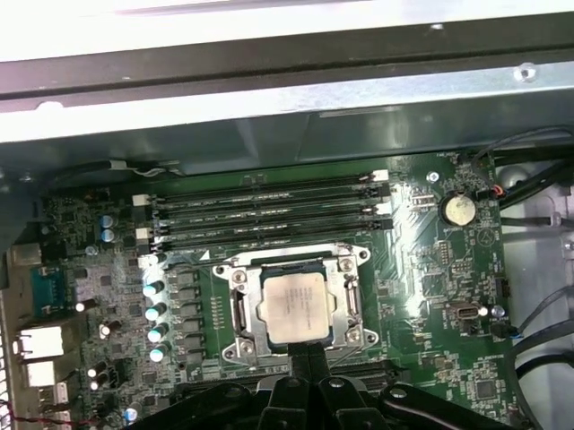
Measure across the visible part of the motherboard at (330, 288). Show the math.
True span: about 30.6 cm
Edge pixels: (29, 294), (508, 286)
Span in pixels = sqrt((508 - 29)^2 + (294 - 286)^2) = 479 px
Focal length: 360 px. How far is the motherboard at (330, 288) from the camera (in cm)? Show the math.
Depth = focal length * true span / span in pixels = 360 * 30.6 / 479 = 23.0 cm
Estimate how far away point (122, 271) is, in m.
0.231
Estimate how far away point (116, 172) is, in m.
0.201
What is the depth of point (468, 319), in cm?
23.4
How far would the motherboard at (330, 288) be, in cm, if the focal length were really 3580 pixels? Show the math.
Depth = focal length * true span / span in pixels = 3580 * 30.6 / 479 = 228.7 cm
